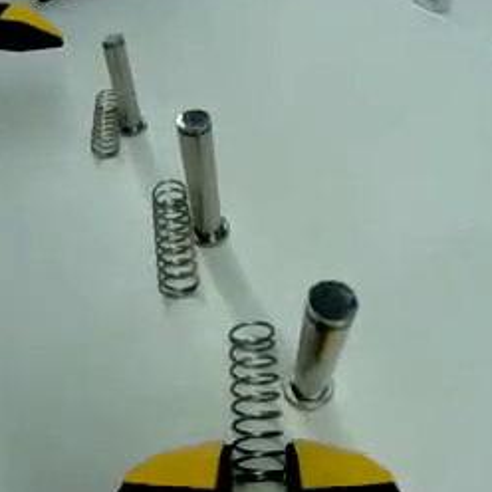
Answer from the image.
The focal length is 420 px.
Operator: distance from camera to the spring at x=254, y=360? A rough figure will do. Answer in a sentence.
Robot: The camera is separated from the spring at x=254, y=360 by 6 in.
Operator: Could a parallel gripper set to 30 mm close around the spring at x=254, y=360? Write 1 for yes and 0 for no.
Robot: 1
